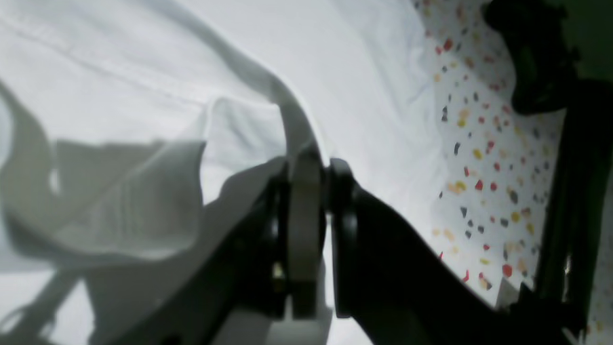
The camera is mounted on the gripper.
camera depth of pixel (403,159) - 0.30m.
camera depth of pixel (483,38) - 0.42m.
camera depth of pixel (536,244) - 0.36m.
camera depth of pixel (333,121) - 0.27m.
camera depth of pixel (445,181) - 0.32m.
camera depth of pixel (85,308) - 0.15m.
